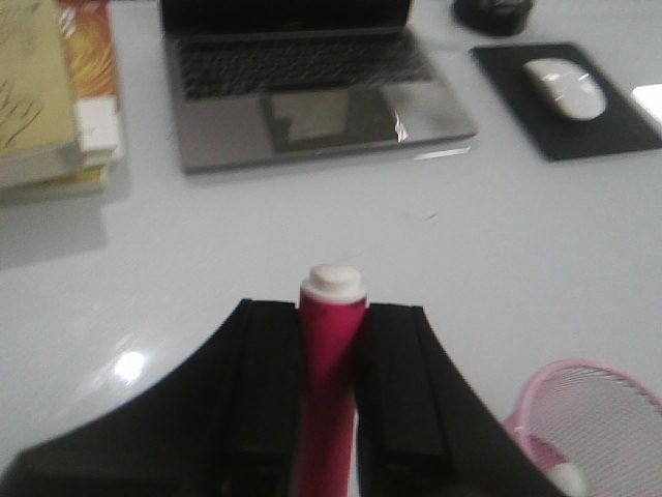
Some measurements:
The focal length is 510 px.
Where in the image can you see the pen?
(x=329, y=384)
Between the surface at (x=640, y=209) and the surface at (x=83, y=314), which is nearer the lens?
surface at (x=83, y=314)
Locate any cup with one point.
(x=595, y=419)
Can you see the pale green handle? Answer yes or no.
No.
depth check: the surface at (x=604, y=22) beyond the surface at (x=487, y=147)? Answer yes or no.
Yes.
